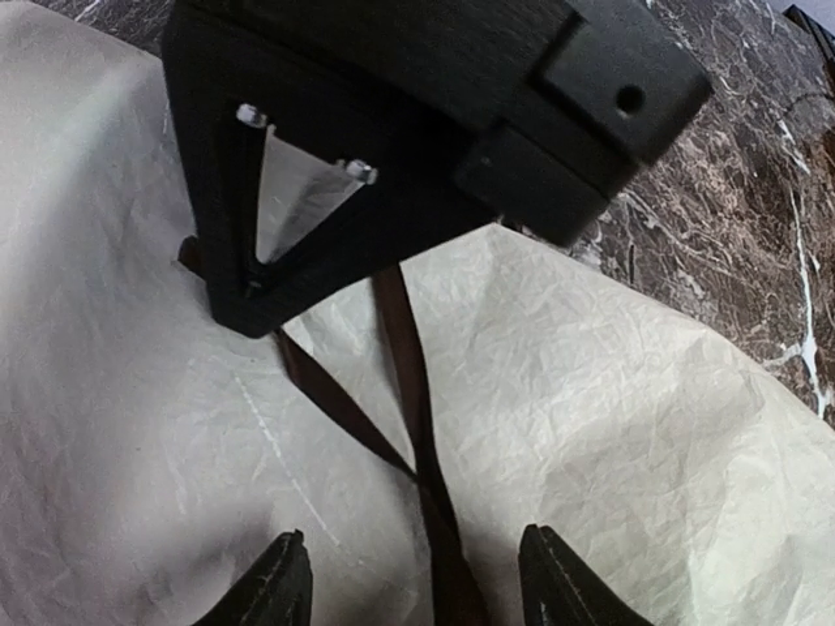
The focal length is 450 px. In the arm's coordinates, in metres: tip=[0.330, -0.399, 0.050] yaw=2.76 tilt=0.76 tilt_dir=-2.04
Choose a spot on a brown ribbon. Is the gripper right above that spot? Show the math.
Brown ribbon: at (459, 603)
Where the gripper would land: (412, 543)
Error right in the picture ≈ 0.011 m
Error up in the picture ≈ -0.017 m
Picture right, in the arm's axes = (cos(yaw), sin(yaw)) = (cos(2.76), sin(2.76)) = (-0.928, 0.372)
Picture up, in the arm's axes = (-sin(yaw), cos(yaw)) = (-0.372, -0.928)
Move = error right × picture right + error up × picture up = 0.011 × (-0.928, 0.372) + (-0.017) × (-0.372, -0.928) = (-0.004, 0.020) m
Target = tip + move = (0.330, -0.399) + (-0.004, 0.020) = (0.326, -0.379) m
Distance to move = √((-0.004)² + 0.020²) = 0.02040 m
Lined up (within 0.02 m)? 0.02040 ≥ 0.02, so no
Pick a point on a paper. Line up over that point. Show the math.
Paper: at (598, 417)
Where the gripper would land: (412, 543)
Error right in the picture ≈ 0.051 m
Error up in the picture ≈ 0.030 m
Picture right, in the arm's axes = (cos(yaw), sin(yaw)) = (cos(2.76), sin(2.76)) = (-0.928, 0.372)
Picture up, in the arm's axes = (-sin(yaw), cos(yaw)) = (-0.372, -0.928)
Move = error right × picture right + error up × picture up = 0.051 × (-0.928, 0.372) + 0.030 × (-0.372, -0.928) = (-0.058, -0.009) m
Target = tip + move = (0.330, -0.399) + (-0.058, -0.009) = (0.272, -0.408) m
Distance to move = √((-0.058)² + (-0.009)²) = 0.059 m
Lined up already (within 0.02 m)? 0.059 ≥ 0.02, so no
